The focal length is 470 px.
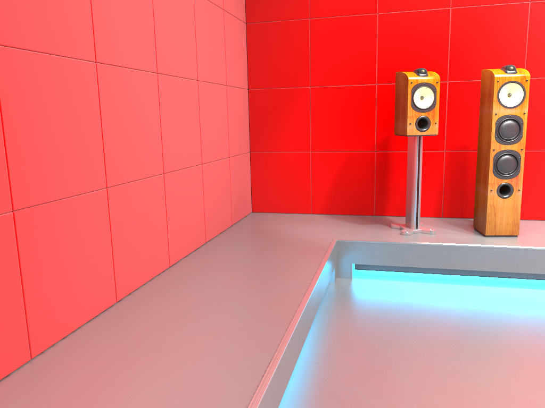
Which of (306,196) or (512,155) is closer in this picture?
(512,155)

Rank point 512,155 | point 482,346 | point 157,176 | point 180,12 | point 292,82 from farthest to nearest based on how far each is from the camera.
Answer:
point 292,82 > point 512,155 > point 180,12 > point 157,176 > point 482,346

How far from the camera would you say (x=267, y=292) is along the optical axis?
211 cm

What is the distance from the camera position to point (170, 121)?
2.48 m

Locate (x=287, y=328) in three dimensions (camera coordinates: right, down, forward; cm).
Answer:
(5, 46, 175)

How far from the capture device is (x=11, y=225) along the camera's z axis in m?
1.46

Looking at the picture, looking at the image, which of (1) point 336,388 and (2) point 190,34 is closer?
(1) point 336,388

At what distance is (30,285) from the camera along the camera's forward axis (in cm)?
154

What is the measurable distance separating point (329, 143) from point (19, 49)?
2.52m

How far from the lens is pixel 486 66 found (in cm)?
330

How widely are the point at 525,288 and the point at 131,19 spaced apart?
8.45 ft

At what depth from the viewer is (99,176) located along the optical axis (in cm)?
189

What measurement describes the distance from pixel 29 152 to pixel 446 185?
9.43 feet

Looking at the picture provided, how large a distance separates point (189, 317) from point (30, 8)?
1.22 meters

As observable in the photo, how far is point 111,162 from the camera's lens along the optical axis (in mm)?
1969

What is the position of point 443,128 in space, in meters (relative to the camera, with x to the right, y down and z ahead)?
(1.25, -0.55, 3.45)

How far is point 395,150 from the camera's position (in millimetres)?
3557

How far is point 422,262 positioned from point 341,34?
70.0 inches

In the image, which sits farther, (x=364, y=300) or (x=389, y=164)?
(x=389, y=164)

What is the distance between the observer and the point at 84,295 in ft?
5.97

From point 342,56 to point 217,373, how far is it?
8.97 feet

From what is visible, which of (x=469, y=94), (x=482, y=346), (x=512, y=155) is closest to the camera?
(x=482, y=346)

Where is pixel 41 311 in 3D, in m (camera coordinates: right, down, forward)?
(-0.78, 0.36, 1.59)
